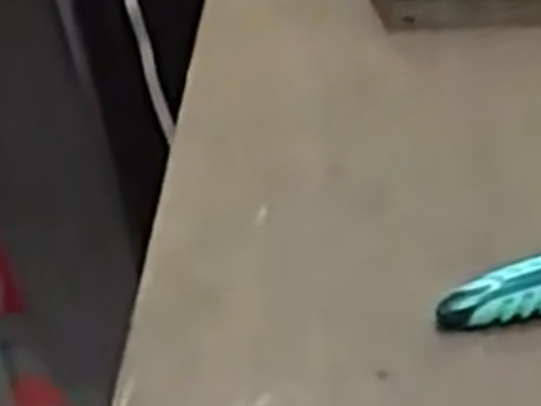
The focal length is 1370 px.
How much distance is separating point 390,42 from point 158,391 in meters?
0.189

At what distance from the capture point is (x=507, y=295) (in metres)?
0.382

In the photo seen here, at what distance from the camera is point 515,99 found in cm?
47.2

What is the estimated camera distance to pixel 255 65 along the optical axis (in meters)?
0.472

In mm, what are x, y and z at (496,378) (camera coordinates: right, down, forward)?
(61, 48, 372)

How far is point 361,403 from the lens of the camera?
36.3cm

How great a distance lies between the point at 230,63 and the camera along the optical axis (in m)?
0.475

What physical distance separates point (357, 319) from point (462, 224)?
5.7 centimetres

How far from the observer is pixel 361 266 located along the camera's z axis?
1.314 feet

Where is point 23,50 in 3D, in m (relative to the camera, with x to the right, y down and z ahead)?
(-0.149, -0.093, 0.848)

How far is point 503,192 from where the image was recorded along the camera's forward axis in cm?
44.1

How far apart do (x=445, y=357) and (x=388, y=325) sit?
1.8 cm

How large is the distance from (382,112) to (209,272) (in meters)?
0.096

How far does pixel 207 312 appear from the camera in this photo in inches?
15.01

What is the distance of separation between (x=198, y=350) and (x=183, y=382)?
0.46 inches

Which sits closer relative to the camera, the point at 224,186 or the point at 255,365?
the point at 255,365

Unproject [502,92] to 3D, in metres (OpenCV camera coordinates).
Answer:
(0.081, -0.039, 0.476)

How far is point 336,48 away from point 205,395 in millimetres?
171

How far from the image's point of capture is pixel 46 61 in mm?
875
